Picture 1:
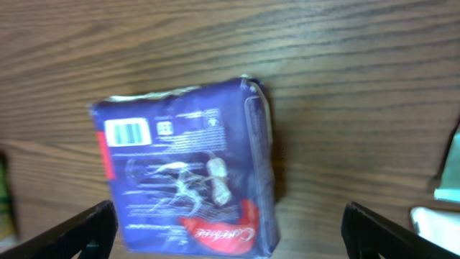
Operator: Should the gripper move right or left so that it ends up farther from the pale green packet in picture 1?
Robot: Left.
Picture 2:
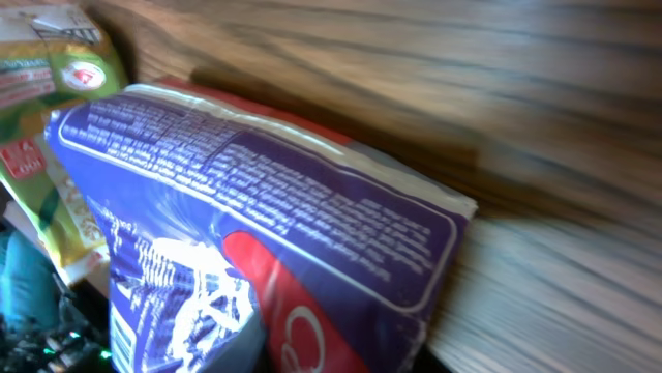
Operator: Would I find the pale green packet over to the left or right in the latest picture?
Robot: Left.
